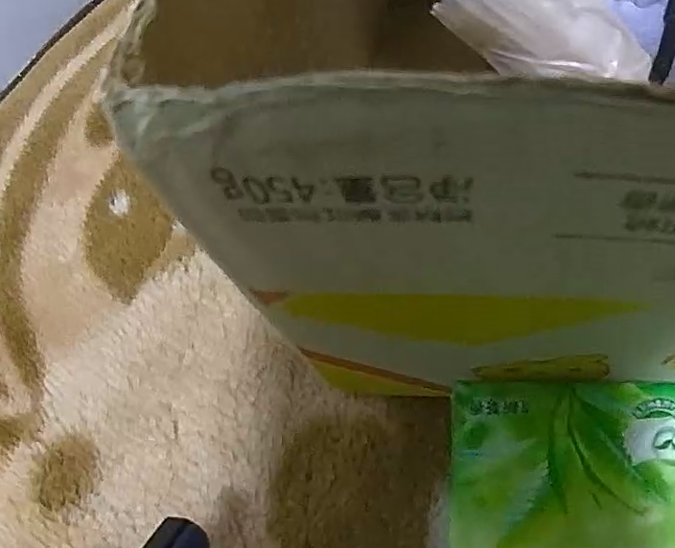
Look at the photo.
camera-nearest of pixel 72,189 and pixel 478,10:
pixel 478,10
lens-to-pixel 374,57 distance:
7.4 in
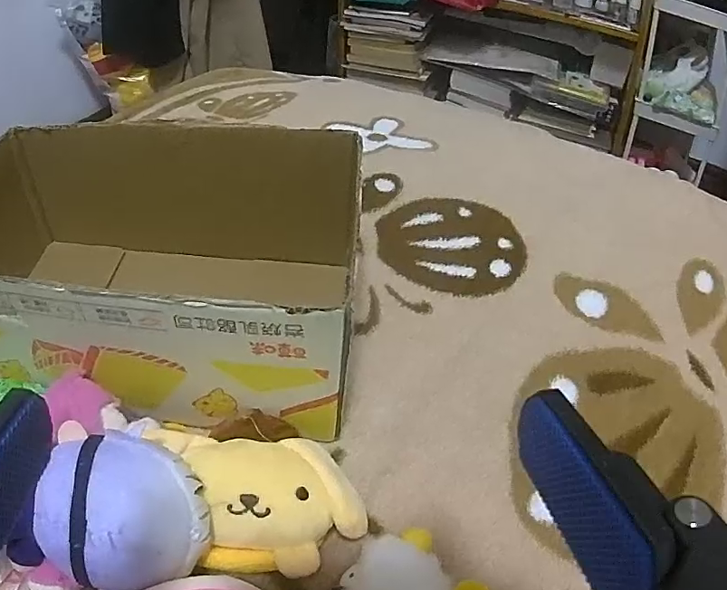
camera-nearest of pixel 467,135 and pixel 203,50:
pixel 467,135
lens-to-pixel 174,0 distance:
42.1 in
